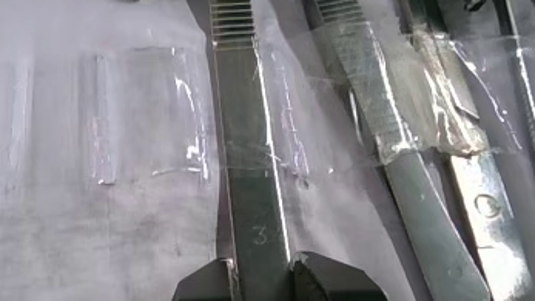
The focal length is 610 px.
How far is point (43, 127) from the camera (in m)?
0.121
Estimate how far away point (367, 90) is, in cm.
12.7
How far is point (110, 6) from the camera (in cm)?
13.8
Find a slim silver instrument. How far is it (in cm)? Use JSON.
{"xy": [247, 156], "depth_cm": 11.7}
